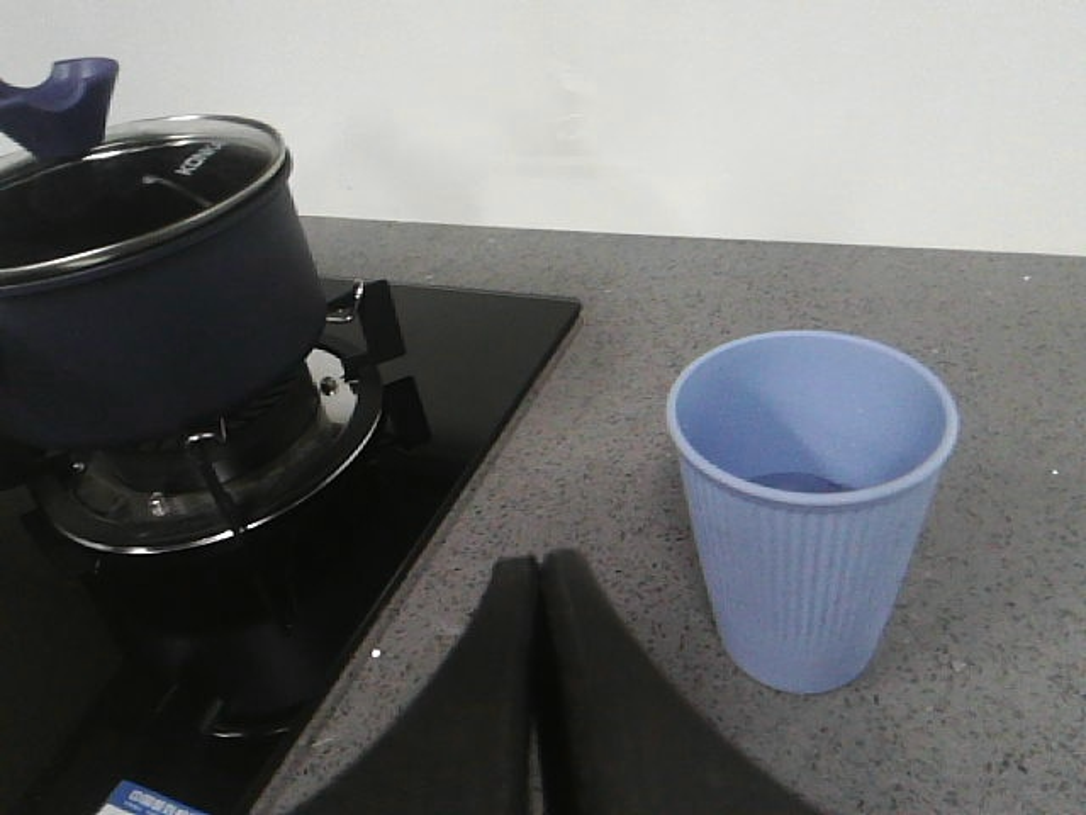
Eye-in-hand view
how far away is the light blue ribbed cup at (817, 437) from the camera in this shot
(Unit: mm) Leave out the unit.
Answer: 298
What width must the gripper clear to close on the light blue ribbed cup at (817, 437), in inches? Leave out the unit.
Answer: 2.9
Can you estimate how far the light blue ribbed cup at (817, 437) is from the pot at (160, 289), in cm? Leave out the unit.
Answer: 24.9
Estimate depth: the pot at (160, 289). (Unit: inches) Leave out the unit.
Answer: 12.4
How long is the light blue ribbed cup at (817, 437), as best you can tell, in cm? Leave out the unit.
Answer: 11.8
